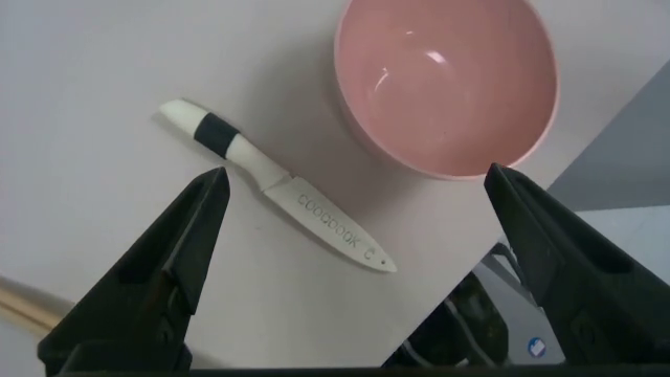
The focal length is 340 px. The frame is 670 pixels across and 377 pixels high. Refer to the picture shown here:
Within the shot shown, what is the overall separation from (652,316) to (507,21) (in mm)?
244

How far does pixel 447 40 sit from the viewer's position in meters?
0.274

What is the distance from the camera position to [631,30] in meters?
0.339

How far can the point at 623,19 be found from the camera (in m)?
0.340

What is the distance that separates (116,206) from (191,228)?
0.611ft

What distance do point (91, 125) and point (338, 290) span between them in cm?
21.7

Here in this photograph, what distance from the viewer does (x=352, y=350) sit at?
0.807ft

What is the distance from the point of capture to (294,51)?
27.8 centimetres

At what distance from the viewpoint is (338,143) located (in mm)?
271

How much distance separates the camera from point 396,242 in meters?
0.264

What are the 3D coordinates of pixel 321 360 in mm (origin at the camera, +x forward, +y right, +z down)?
(242, -8, 119)

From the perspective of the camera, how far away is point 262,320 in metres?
0.241

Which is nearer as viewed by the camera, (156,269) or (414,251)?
(156,269)

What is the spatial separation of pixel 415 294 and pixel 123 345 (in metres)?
0.225

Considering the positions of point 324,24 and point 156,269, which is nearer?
point 156,269

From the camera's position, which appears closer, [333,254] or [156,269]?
[156,269]

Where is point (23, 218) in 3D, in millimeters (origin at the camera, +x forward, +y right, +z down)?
(232, -211, 18)
